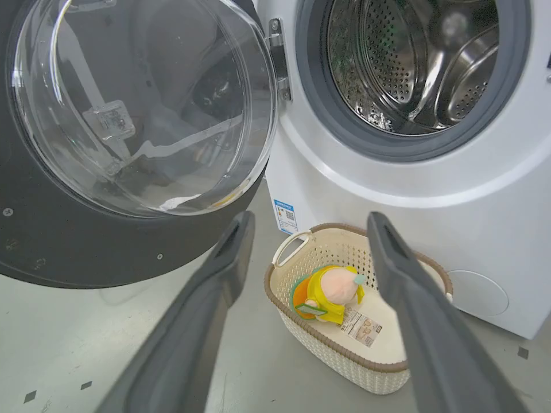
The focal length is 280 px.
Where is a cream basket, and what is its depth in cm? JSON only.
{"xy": [371, 366], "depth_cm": 37.7}
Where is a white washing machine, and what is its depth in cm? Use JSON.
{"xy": [450, 113], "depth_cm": 73.4}
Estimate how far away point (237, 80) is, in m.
0.48
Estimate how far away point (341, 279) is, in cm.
51.2
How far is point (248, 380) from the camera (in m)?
0.53
